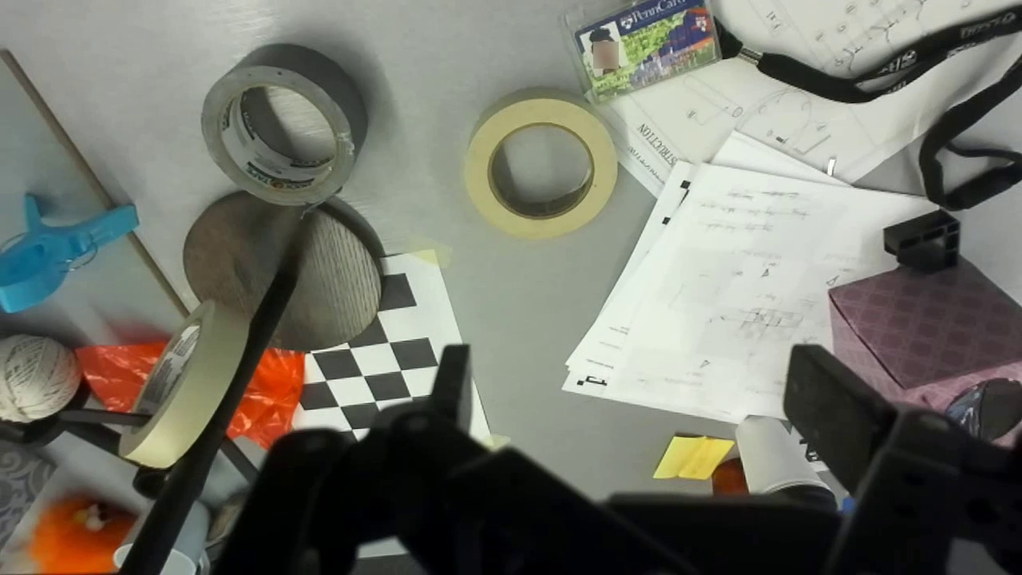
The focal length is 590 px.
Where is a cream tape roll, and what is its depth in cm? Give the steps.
Location: (196, 366)
Edges: (140, 463), (231, 310)
Size in the image = sqrt((231 - 140)^2 + (463 - 310)^2) = 178 px
Physical size: about 10.9 cm
Depth = focal length * physical size / size in the image = 590 * 10.9 / 178 = 36.1 cm
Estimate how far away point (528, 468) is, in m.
0.095
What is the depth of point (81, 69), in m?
0.425
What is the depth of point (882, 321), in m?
0.499
